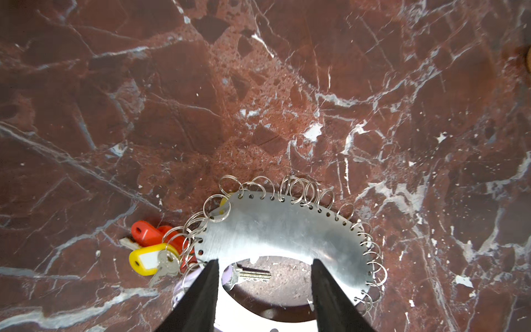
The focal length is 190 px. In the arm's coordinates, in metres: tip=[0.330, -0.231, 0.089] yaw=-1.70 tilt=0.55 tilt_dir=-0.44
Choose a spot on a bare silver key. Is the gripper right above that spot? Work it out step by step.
Bare silver key: at (249, 276)
Where the gripper would land: (247, 232)
Gap right in the picture ≈ 0.003 m
Gap up in the picture ≈ -0.039 m
Picture right, in the arm's axes = (cos(yaw), sin(yaw)) = (cos(-1.70), sin(-1.70)) = (-0.129, -0.992)
Picture up, in the arm's axes = (-sin(yaw), cos(yaw)) = (0.992, -0.129)
Move = gap right * picture right + gap up * picture up = 0.003 * (-0.129, -0.992) + (-0.039) * (0.992, -0.129) = (-0.039, 0.002) m
Goal = tip + move = (0.330, -0.231) + (-0.039, 0.002) = (0.291, -0.229) m
Length of the move = sqrt((-0.039)^2 + 0.002^2) = 0.039 m
Lined up (within 0.02 m)? 0.039 >= 0.02, so no
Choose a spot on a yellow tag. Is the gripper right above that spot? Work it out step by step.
Yellow tag: at (146, 259)
Where the gripper would land: (247, 232)
Gap right in the picture ≈ -0.080 m
Gap up in the picture ≈ -0.015 m
Picture right, in the arm's axes = (cos(yaw), sin(yaw)) = (cos(-1.70), sin(-1.70)) = (-0.129, -0.992)
Picture up, in the arm's axes = (-sin(yaw), cos(yaw)) = (0.992, -0.129)
Move = gap right * picture right + gap up * picture up = -0.080 * (-0.129, -0.992) + (-0.015) * (0.992, -0.129) = (-0.005, 0.081) m
Goal = tip + move = (0.330, -0.231) + (-0.005, 0.081) = (0.325, -0.150) m
Length of the move = sqrt((-0.005)^2 + 0.081^2) = 0.081 m
Lined up (within 0.02 m)? 0.081 >= 0.02, so no
